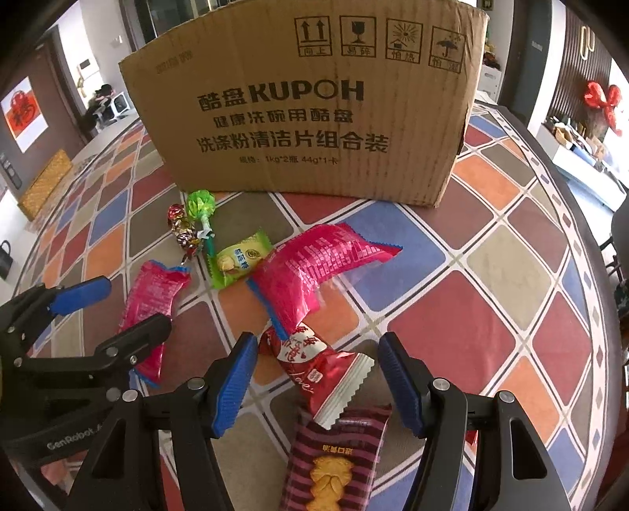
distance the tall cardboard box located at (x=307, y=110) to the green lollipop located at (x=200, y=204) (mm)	102
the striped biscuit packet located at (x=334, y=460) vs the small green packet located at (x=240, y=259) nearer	striped biscuit packet
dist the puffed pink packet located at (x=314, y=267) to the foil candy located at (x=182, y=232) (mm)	109
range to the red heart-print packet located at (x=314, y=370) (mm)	95
